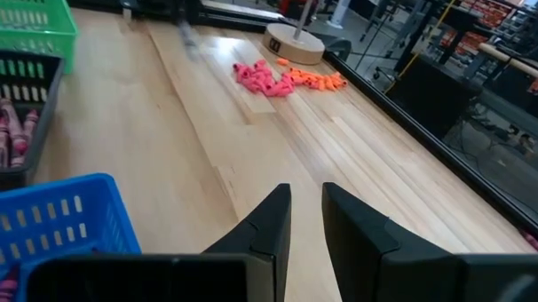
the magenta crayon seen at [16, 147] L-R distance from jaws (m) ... left by 0.225
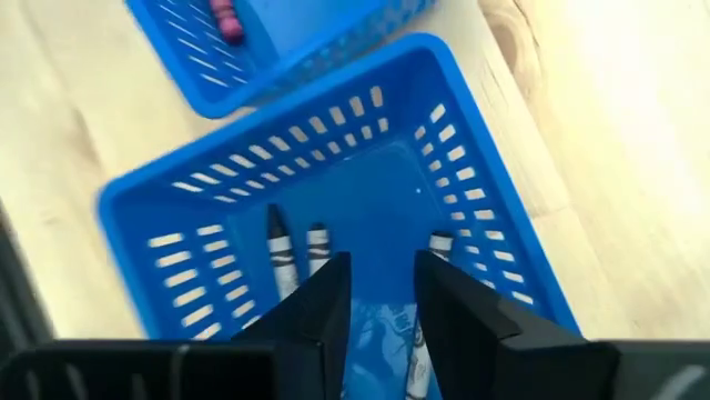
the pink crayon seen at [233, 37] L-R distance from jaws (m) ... left by 0.062
